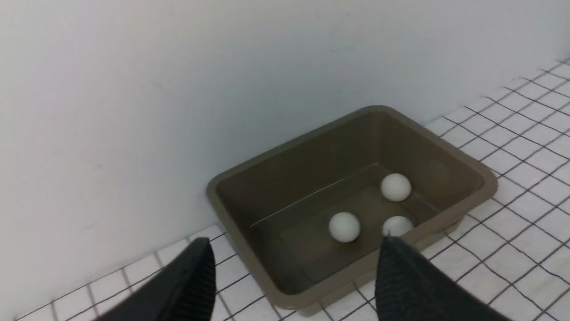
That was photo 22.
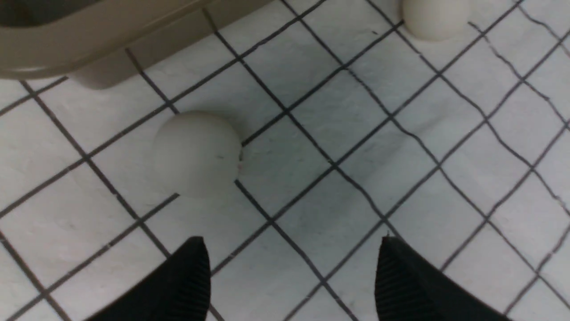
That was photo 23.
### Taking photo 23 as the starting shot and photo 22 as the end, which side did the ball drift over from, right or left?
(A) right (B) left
B

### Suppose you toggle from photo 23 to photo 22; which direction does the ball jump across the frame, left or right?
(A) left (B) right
B

